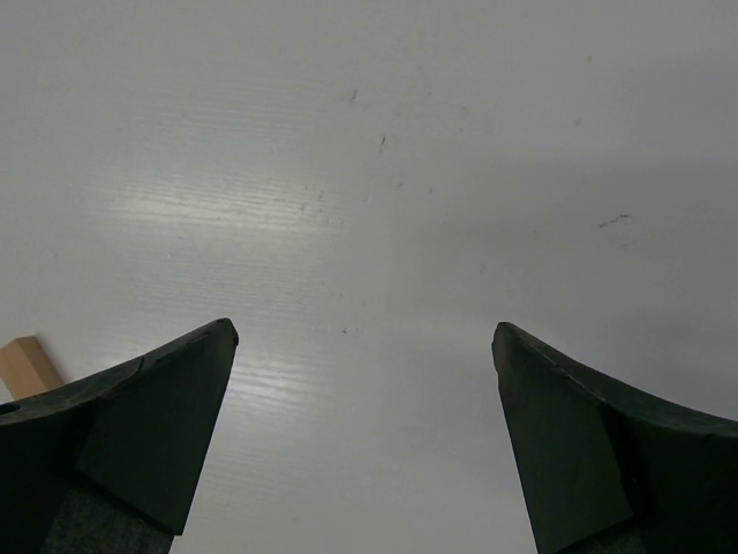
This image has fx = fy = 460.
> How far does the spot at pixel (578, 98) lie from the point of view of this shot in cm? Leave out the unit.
27.6
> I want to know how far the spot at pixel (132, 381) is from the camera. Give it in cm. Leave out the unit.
9.3
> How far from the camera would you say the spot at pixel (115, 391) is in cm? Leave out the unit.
8.7
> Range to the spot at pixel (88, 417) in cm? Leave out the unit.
7.7
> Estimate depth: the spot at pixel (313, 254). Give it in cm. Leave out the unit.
29.4
